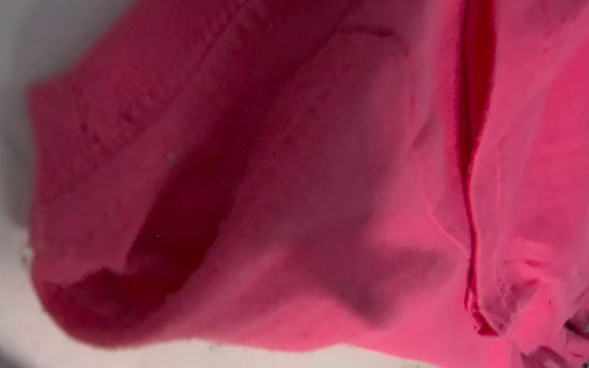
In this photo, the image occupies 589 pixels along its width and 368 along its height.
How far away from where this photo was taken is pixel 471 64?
0.121m

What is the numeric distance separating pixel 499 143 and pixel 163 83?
0.109 m

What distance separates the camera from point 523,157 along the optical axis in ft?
0.527

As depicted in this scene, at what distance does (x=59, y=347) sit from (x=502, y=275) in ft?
0.592

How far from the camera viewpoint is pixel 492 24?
0.376 feet

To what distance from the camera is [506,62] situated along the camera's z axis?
0.397 ft

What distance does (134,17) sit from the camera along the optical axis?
71 mm

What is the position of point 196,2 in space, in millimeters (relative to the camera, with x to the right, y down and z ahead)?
(-19, -31, 76)

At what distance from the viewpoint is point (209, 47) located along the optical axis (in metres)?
0.079

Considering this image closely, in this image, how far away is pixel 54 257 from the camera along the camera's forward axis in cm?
7.1

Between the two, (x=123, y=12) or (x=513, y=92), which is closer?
(x=123, y=12)

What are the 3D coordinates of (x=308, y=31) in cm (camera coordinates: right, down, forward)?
(0.2, -3.0, 9.0)

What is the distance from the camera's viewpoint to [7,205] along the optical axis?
0.069m

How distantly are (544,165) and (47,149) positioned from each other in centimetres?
18.8

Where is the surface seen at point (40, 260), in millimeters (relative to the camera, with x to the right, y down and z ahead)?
(-46, 13, 71)

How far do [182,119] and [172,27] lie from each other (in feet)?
0.052

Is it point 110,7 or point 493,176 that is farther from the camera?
point 493,176

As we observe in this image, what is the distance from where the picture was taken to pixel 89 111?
6.9cm

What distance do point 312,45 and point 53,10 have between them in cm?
5.1
